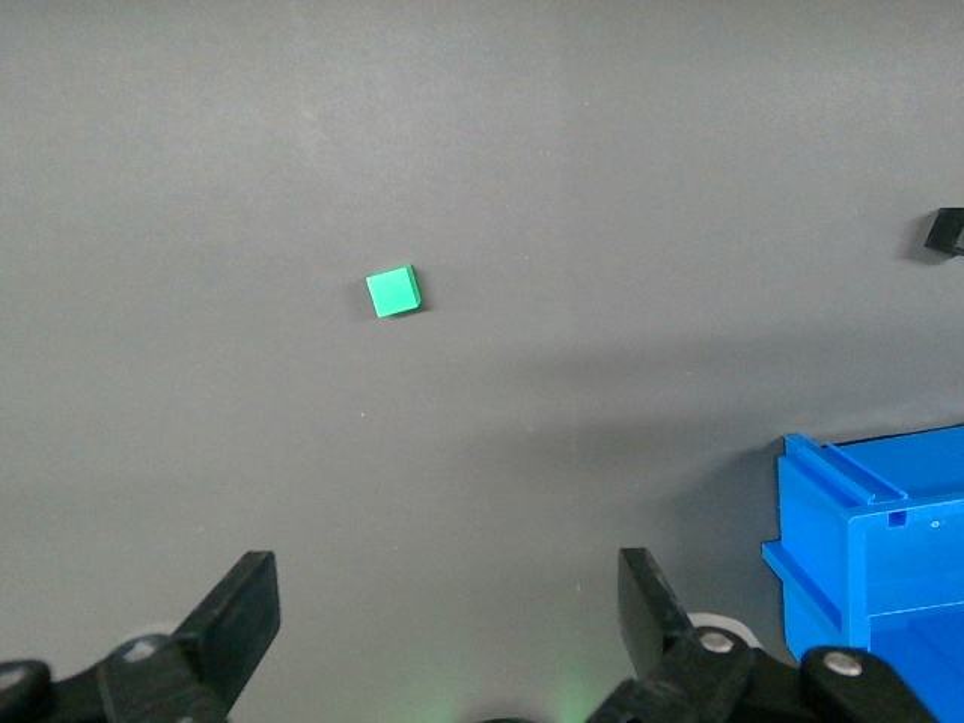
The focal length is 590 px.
gripper move toward the green cube	Left by 0.069 m / up by 0.099 m / forward by 0.342 m.
